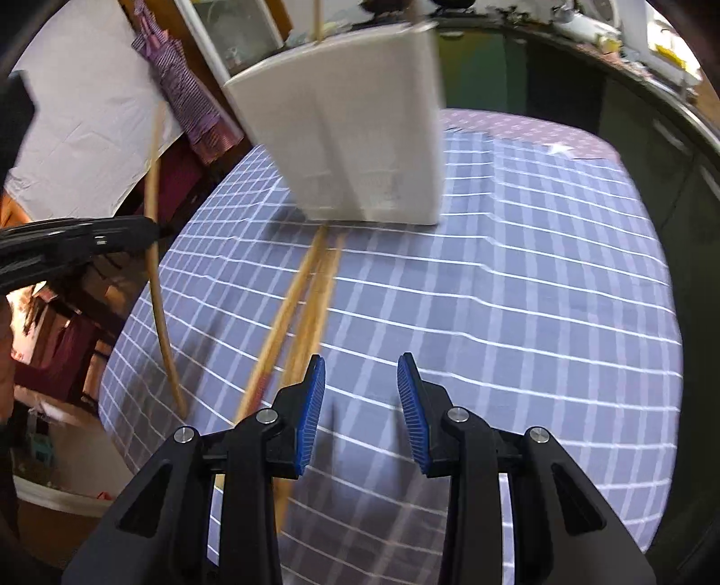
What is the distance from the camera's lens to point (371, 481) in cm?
13.7

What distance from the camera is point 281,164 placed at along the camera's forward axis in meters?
0.203

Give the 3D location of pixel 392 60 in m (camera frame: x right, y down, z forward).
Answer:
(0.018, -0.124, 0.106)

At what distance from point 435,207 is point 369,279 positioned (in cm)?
7.7

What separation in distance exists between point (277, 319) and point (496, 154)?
0.927 ft

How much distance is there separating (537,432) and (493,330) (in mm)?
107

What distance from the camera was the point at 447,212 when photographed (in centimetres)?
22.3

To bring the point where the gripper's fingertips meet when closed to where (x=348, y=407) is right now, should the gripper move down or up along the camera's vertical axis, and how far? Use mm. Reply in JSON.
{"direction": "down", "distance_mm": 32}

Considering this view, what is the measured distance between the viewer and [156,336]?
0.248 meters

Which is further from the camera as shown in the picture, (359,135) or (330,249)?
(330,249)

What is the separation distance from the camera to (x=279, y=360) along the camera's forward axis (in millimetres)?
194

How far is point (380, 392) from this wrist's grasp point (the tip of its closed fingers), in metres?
0.044

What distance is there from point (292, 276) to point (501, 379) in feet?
0.589

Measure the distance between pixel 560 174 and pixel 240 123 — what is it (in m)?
1.266

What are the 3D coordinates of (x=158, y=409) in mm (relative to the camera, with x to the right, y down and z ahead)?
(-191, 107, 198)

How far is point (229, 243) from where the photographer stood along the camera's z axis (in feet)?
0.940

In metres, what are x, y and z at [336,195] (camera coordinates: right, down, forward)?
(-0.018, -0.085, 0.222)

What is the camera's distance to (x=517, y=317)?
163 mm

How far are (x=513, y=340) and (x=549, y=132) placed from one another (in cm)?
31.5

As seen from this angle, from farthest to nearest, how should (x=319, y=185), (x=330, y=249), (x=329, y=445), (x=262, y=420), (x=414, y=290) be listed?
(x=330, y=249) → (x=319, y=185) → (x=414, y=290) → (x=329, y=445) → (x=262, y=420)

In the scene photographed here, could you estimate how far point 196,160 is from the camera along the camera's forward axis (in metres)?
1.139

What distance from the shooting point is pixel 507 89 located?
1.097 meters

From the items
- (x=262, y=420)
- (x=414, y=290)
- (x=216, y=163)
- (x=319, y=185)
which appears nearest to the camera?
(x=262, y=420)

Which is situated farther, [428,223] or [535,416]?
[428,223]

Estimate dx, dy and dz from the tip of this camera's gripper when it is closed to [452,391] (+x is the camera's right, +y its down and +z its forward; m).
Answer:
(0.055, 0.020, 0.023)

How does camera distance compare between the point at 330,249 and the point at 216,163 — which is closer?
the point at 330,249

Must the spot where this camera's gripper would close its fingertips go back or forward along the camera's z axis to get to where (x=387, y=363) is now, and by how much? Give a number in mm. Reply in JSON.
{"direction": "forward", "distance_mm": 44}
